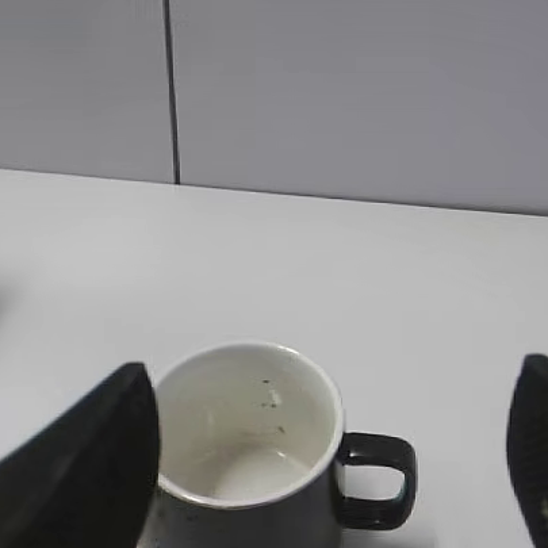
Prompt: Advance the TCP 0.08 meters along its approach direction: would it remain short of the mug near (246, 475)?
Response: Yes

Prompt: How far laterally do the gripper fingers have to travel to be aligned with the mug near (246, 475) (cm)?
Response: 4 centimeters to the left, roughly.

